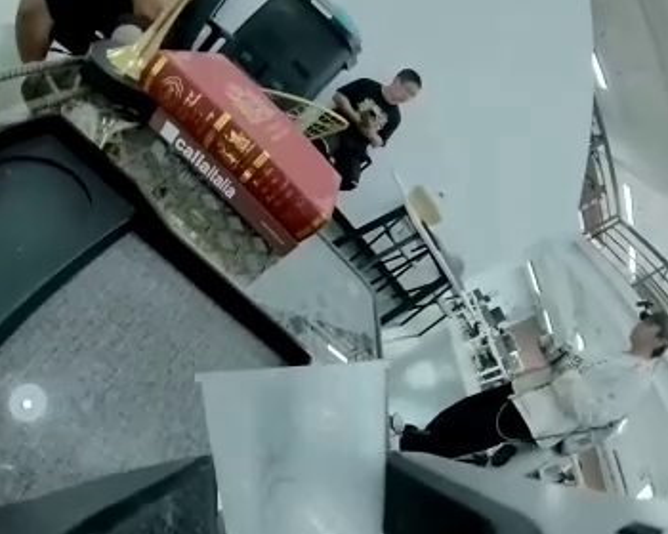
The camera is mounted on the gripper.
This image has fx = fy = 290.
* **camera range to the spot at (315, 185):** 14.7 in.
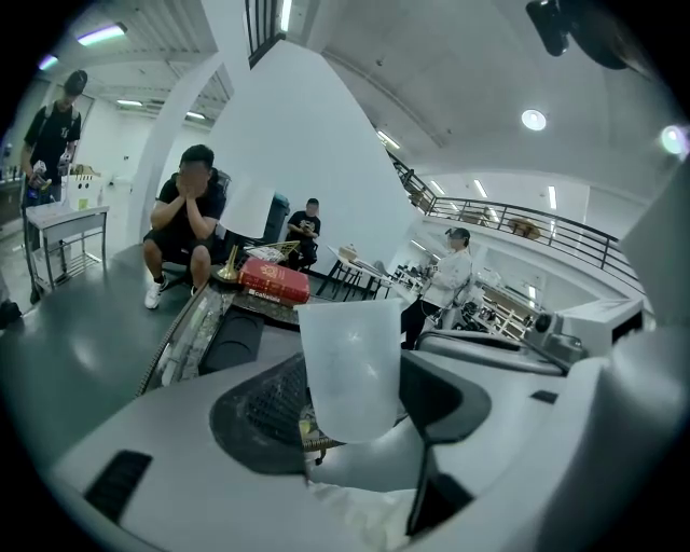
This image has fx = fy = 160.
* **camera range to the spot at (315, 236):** 98.0 in.
